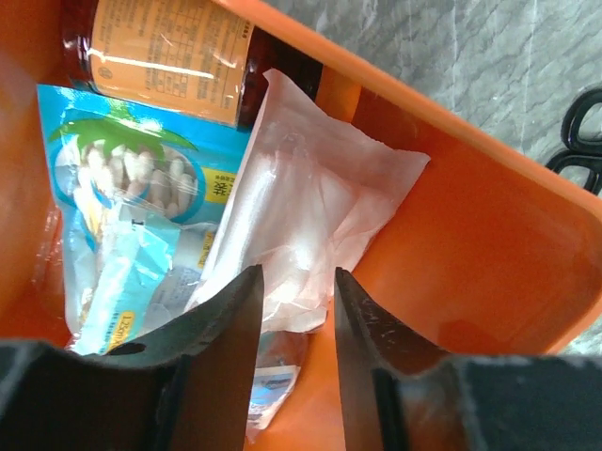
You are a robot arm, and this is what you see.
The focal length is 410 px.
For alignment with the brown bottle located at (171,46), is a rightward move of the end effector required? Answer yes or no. No
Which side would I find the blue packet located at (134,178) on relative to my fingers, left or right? Left
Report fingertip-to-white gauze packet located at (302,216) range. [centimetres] About 2.2 cm
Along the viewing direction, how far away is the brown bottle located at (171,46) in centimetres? About 13.1 cm
